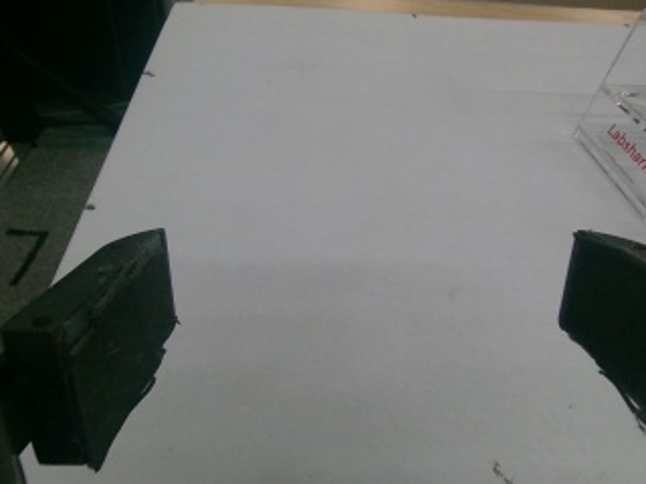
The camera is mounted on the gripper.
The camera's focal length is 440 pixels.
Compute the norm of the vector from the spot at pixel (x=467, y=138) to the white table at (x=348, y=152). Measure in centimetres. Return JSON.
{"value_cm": 7.4}
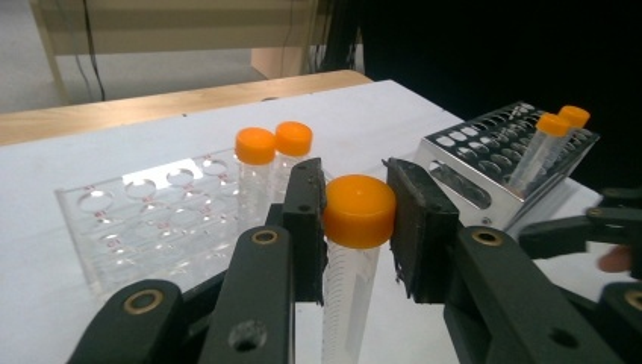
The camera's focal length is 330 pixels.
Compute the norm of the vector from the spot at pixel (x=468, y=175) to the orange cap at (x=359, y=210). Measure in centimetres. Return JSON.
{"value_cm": 22.6}
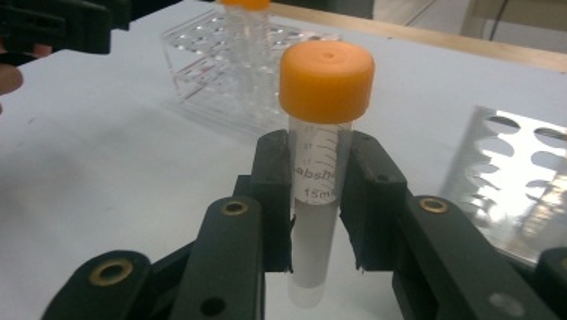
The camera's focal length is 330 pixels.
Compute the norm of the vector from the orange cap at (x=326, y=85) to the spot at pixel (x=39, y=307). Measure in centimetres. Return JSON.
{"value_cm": 23.4}
